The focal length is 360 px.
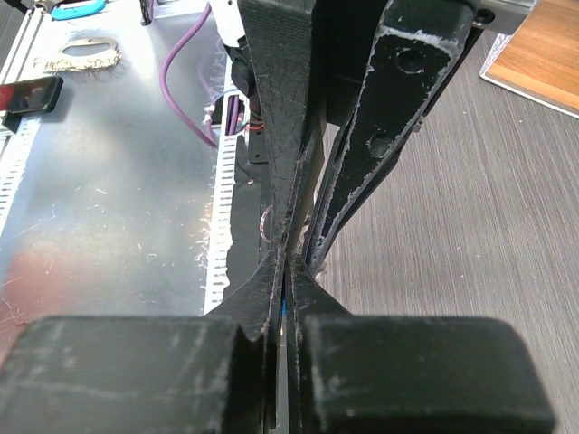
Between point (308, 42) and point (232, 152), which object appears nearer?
point (308, 42)

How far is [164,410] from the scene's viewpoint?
0.096ft

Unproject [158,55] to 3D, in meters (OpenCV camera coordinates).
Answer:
(-0.238, -0.291, 0.635)

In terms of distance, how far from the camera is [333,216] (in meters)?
0.143

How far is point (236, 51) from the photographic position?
0.399 metres

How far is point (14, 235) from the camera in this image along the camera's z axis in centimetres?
52.6

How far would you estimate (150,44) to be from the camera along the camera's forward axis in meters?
0.650

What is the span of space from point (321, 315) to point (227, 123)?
510mm

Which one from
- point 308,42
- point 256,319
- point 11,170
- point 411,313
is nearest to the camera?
point 256,319

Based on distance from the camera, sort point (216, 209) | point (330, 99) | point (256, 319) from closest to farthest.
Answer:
point (256, 319) → point (330, 99) → point (216, 209)

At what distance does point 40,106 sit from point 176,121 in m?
0.257

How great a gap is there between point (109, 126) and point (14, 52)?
1.101ft

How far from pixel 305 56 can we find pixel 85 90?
66.9 centimetres

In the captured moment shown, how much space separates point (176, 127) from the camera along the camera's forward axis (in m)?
0.561

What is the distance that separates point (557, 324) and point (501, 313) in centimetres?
5.5

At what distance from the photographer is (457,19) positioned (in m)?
0.084

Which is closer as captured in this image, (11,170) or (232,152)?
(232,152)

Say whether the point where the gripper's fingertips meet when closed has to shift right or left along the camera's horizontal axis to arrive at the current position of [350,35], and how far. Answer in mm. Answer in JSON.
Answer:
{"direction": "right", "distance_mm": 21}

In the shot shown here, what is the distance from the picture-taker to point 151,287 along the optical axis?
0.461 m

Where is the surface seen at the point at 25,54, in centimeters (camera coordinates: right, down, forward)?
(-52.8, -32.3, 69.9)

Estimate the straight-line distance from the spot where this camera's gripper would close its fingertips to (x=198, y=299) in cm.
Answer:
32.8

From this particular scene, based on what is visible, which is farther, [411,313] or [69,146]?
[69,146]

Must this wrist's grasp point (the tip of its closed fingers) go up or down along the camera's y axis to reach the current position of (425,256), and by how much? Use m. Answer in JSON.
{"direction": "down", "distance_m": 0.030}

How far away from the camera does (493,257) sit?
0.414 metres

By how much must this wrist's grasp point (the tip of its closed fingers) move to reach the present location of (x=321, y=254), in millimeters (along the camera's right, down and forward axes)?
(16, -1, 9)

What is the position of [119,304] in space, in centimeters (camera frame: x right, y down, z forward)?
(-22.2, 11.4, 45.8)

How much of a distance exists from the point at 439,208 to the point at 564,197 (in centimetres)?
14.9
